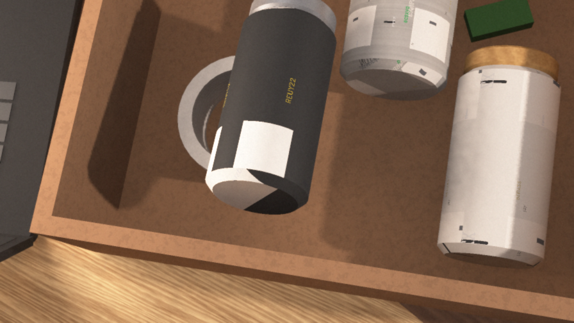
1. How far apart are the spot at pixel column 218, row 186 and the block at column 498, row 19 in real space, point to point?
27.8 cm.
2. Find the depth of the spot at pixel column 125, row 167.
64.6 cm.
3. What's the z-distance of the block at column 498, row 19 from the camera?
62.3 cm.
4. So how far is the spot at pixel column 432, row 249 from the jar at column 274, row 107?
18.6 cm.
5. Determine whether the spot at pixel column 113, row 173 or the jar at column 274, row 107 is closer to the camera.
The jar at column 274, row 107.
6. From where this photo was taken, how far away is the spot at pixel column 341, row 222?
61.4 cm.
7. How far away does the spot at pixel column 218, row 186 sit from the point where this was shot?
51.0 cm.
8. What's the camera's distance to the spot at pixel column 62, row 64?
67.0 cm.
